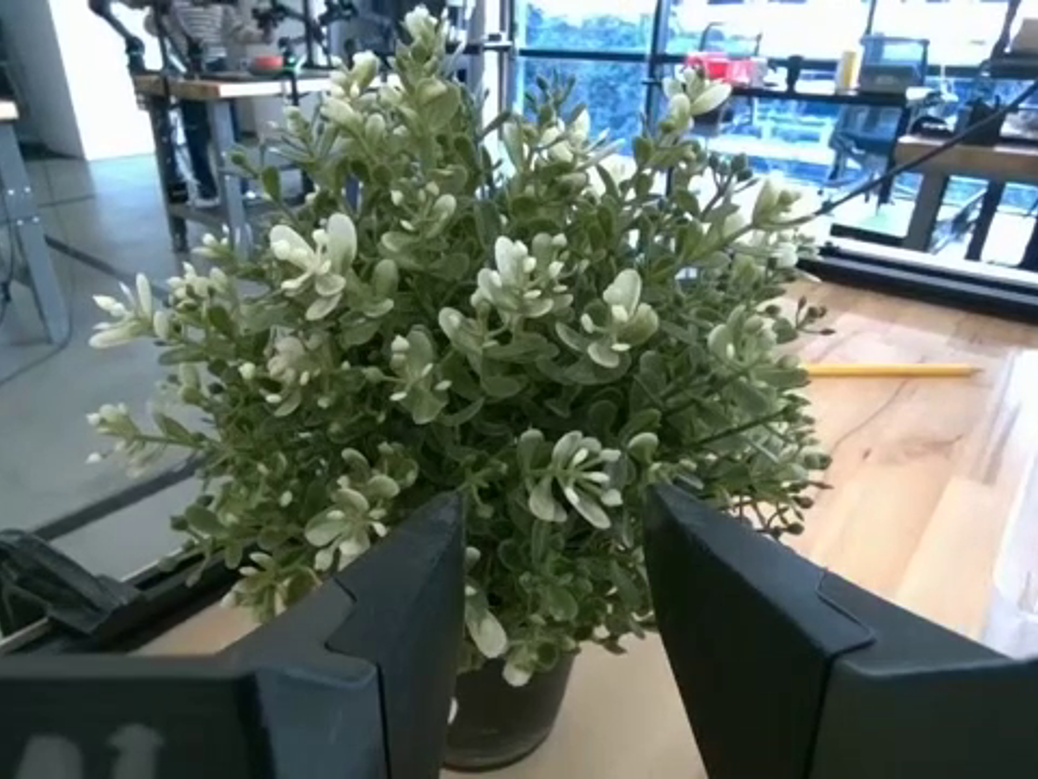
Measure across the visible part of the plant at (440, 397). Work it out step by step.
Physical size: about 14.9 cm
Edges: (226, 563), (747, 162)
Apparent size = sqrt((747 - 226)^2 + (563 - 162)^2) = 657 px
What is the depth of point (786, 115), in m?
3.798
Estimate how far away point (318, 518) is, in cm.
13.9
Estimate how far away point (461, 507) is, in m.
0.102
